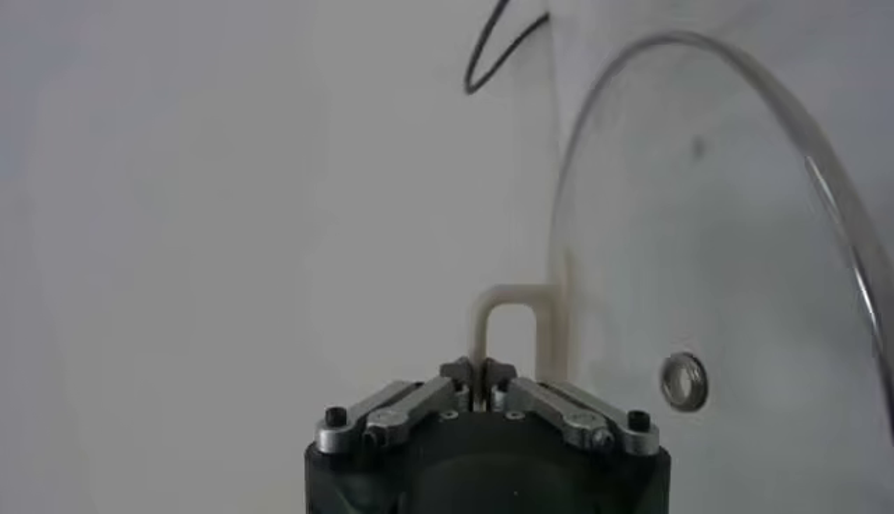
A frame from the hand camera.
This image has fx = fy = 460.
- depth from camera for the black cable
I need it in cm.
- 52.5 cm
